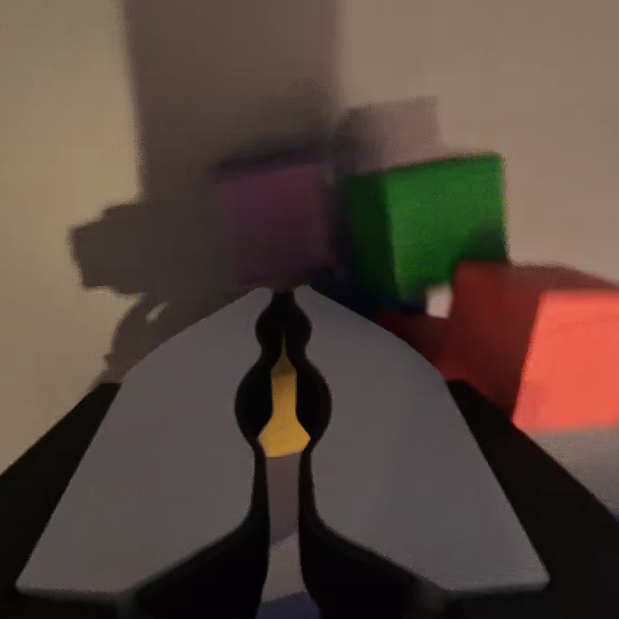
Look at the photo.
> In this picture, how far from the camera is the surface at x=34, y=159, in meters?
0.132
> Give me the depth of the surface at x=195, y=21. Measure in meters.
0.128
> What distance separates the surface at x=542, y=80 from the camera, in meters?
0.152
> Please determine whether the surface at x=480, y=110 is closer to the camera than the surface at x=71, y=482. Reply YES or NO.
NO
